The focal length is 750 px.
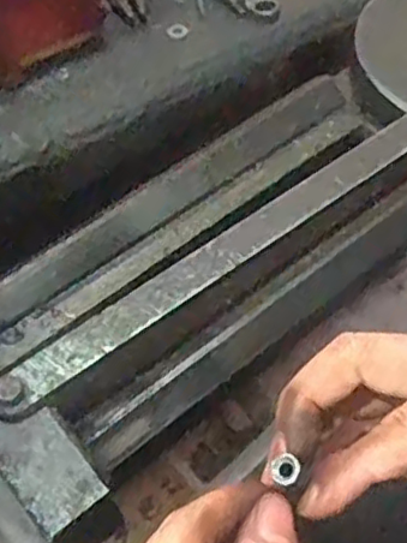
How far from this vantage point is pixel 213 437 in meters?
0.549

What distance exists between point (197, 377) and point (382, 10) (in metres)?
0.323

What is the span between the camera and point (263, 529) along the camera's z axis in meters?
0.220

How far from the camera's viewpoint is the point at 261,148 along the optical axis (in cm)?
54.5

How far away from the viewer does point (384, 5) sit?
571 millimetres

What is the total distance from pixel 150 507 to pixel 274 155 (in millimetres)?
262

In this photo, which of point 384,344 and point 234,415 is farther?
point 234,415

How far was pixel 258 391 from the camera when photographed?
0.559m

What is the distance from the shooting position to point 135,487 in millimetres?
524

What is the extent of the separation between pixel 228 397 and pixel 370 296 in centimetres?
14.2

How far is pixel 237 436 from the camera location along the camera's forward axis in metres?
0.553

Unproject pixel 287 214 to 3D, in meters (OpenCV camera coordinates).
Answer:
(0.053, -0.036, 0.474)

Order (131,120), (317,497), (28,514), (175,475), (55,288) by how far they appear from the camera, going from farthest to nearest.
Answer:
(131,120), (175,475), (55,288), (28,514), (317,497)

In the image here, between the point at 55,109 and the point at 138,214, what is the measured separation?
0.448 feet

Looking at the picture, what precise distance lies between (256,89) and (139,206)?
183 millimetres

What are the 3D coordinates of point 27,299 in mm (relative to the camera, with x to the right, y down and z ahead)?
(-108, 17, 469)

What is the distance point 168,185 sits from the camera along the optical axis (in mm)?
523

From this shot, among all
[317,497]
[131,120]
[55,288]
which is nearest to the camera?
[317,497]

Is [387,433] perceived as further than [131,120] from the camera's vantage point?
No

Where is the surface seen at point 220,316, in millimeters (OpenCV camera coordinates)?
(11, 28, 472)

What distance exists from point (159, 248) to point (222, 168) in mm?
76

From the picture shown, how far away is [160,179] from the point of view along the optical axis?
52.4 cm

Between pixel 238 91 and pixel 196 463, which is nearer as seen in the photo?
pixel 196 463
